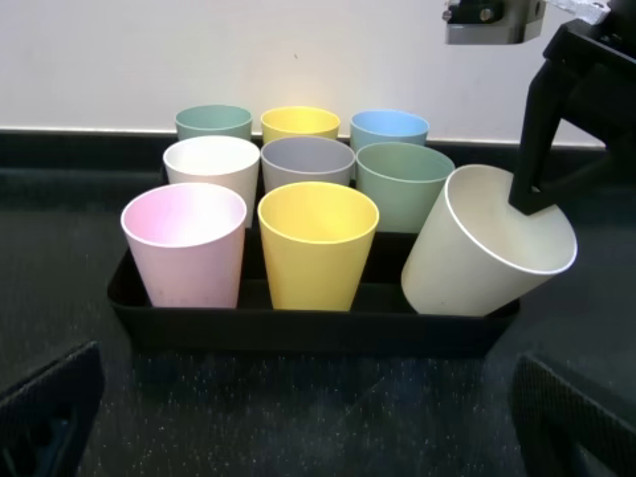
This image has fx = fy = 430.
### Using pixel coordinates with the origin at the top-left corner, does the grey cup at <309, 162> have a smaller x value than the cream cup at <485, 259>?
yes

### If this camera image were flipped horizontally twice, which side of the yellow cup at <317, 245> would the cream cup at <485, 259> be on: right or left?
right

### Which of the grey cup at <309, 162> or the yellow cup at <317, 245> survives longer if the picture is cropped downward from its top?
the yellow cup

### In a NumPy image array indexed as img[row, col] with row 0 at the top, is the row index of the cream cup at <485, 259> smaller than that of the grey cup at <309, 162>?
no

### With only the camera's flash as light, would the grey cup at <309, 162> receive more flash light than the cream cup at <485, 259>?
no

